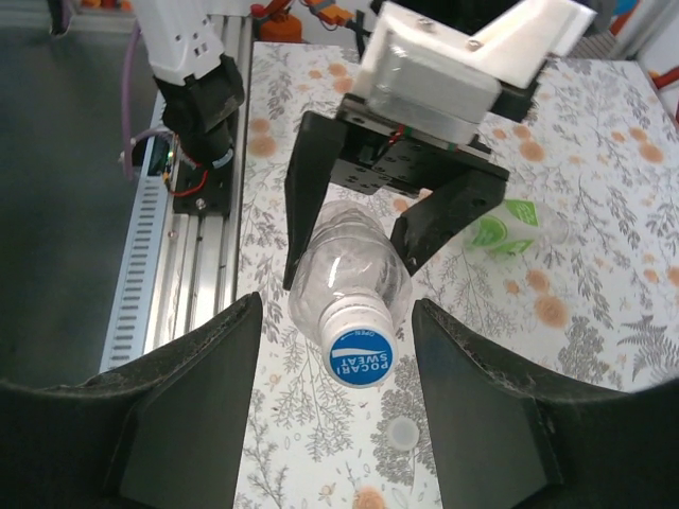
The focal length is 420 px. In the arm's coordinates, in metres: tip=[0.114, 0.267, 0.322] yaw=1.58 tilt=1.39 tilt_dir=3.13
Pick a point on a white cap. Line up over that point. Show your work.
White cap: at (401, 431)
Going straight down, the gripper lands at: (332, 321)
Offset right in the picture ≈ 0.101 m
Offset up in the picture ≈ -0.004 m
Picture right, in the arm's axes = (cos(yaw), sin(yaw)) = (cos(1.58), sin(1.58)) = (-0.009, 1.000)
Picture up, in the arm's axes = (-sin(yaw), cos(yaw)) = (-1.000, -0.009)
Move = offset right × picture right + offset up × picture up = 0.101 × (-0.009, 1.000) + (-0.004) × (-1.000, -0.009) = (0.003, 0.101) m
New position = tip + move = (0.114, 0.267) + (0.003, 0.101) = (0.117, 0.368) m
Distance to move = √(0.003² + 0.101²) = 0.101 m
Lined up before moving (within 0.02 m)? 0.101 ≥ 0.02, so no
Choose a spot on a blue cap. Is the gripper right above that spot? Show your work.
Blue cap: at (361, 353)
Going straight down, the gripper lands at: (332, 321)
Offset right in the picture ≈ 0.012 m
Offset up in the picture ≈ -0.012 m
Picture right, in the arm's axes = (cos(yaw), sin(yaw)) = (cos(1.58), sin(1.58)) = (-0.009, 1.000)
Picture up, in the arm's axes = (-sin(yaw), cos(yaw)) = (-1.000, -0.009)
Move = offset right × picture right + offset up × picture up = 0.012 × (-0.009, 1.000) + (-0.012) × (-1.000, -0.009) = (0.012, 0.012) m
New position = tip + move = (0.114, 0.267) + (0.012, 0.012) = (0.126, 0.279) m
Distance to move = √(0.012² + 0.012²) = 0.017 m
Lined up (within 0.02 m)? 0.017 < 0.02, so yes
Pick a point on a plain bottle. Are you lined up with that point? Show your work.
Plain bottle: at (346, 266)
Going straight down, the gripper lands at: (332, 321)
Offset right in the picture ≈ 0.008 m
Offset up in the picture ≈ 0.035 m
Picture right, in the arm's axes = (cos(yaw), sin(yaw)) = (cos(1.58), sin(1.58)) = (-0.009, 1.000)
Picture up, in the arm's axes = (-sin(yaw), cos(yaw)) = (-1.000, -0.009)
Move = offset right × picture right + offset up × picture up = 0.008 × (-0.009, 1.000) + 0.035 × (-1.000, -0.009) = (-0.035, 0.008) m
New position = tip + move = (0.114, 0.267) + (-0.035, 0.008) = (0.079, 0.275) m
Distance to move = √((-0.035)² + 0.008²) = 0.036 m
Lined up (within 0.02 m)? 0.036 ≥ 0.02, so no
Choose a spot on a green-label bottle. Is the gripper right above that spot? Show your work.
Green-label bottle: at (508, 225)
Going straight down, the gripper lands at: (332, 321)
Offset right in the picture ≈ 0.229 m
Offset up in the picture ≈ 0.218 m
Picture right, in the arm's axes = (cos(yaw), sin(yaw)) = (cos(1.58), sin(1.58)) = (-0.009, 1.000)
Picture up, in the arm's axes = (-sin(yaw), cos(yaw)) = (-1.000, -0.009)
Move = offset right × picture right + offset up × picture up = 0.229 × (-0.009, 1.000) + 0.218 × (-1.000, -0.009) = (-0.220, 0.227) m
New position = tip + move = (0.114, 0.267) + (-0.220, 0.227) = (-0.106, 0.494) m
Distance to move = √((-0.220)² + 0.227²) = 0.316 m
Lined up (within 0.02 m)? 0.316 ≥ 0.02, so no
